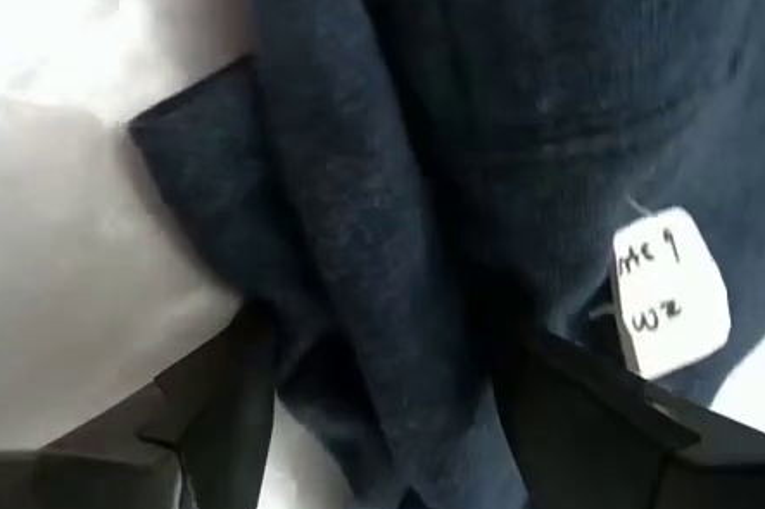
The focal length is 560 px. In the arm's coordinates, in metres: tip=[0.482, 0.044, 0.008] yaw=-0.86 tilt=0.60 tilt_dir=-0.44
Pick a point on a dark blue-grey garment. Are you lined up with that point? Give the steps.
Dark blue-grey garment: at (505, 80)
Spot straight below the gripper: (382, 340)
Offset right in the picture: about 0.013 m
Offset up in the picture: about 0.048 m
Picture right, in the arm's axes = (cos(yaw), sin(yaw)) = (cos(-0.86), sin(-0.86)) = (0.652, -0.758)
Picture up, in the arm's axes = (-sin(yaw), cos(yaw)) = (0.758, 0.652)
Move = offset right * picture right + offset up * picture up = 0.013 * (0.652, -0.758) + 0.048 * (0.758, 0.652) = (0.045, 0.021) m
Goal = tip + move = (0.482, 0.044) + (0.045, 0.021) = (0.527, 0.065) m
Distance to move = sqrt(0.045^2 + 0.021^2) = 0.050 m
Lined up (within 0.02 m)? 0.050 >= 0.02, so no
